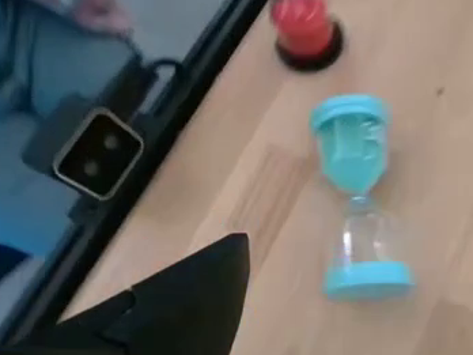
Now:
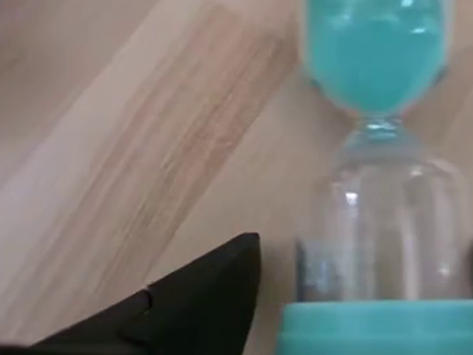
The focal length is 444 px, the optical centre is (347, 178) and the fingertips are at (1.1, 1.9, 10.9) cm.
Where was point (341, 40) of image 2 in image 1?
[337, 164]
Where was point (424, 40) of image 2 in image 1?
[371, 161]
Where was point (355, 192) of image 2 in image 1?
[345, 229]
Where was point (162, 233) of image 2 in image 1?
[260, 258]
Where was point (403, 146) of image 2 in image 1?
[367, 206]
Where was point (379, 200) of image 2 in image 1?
[355, 232]
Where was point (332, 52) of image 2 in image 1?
[334, 169]
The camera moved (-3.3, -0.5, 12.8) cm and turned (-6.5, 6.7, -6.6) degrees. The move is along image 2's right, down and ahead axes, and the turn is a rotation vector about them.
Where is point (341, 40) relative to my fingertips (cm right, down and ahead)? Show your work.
In image 1: (337, 164)
Lens distortion: small
Without the rotation = (337, 164) rotated by (6.5, -6.7, 6.6) degrees = (289, 109)
Shift in y = 109 - 40 = 69 px
Pixels from centre = 109 - 178 = -69 px
Depth = (focal length × move down - pixels from centre × move ahead) / shift = (444 × (-0.5) - (-69) × 12.8) / 69 = (-222 - (-883.2)) / 69 = 661.2 / 69 = 9.6 cm
Right of the camera = (x - centre x) × depth / focal length = (341 - 347) × 9.6 / 444 = -0.1 cm
Down from the camera = (y - centre y) × depth / focal length = (40 - 178) × 9.6 / 444 = -3.0 cm
From the fingertips = (right, down, depth) - fingertips = (-0.1, -3.0, 9.6) - (1.1, 1.9, 10.9) = (-1.2, -4.9, -1.3) cm
Between the fingers? no
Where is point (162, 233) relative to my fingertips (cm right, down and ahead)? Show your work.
In image 1: (260, 258)
Lens distortion: small
Without the rotation = (260, 258) rotated by (6.5, -6.7, 6.6) degrees = (200, 195)
Shift in x = 200 - 162 = 38 px
Pixels from centre = 200 - 347 = -147 px
Depth = (focal length × move right - pixels from centre × move ahead) / shift = (444 × (-3.3) - (-147) × 12.8) / 38 = (-1465.2 - (-1881.6)) / 38 = 416.4 / 38 = 11.0 cm
Right of the camera = (x - centre x) × depth / focal length = (162 - 347) × 11.0 / 444 = -4.6 cm
Down from the camera = (y - centre y) × depth / focal length = (233 - 178) × 11.0 / 444 = 1.4 cm
From the fingertips = (right, down, depth) - fingertips = (-4.6, 1.4, 11.0) - (1.1, 1.9, 10.9) = (-5.7, -0.5, 0.1) cm
Between the fingers? no
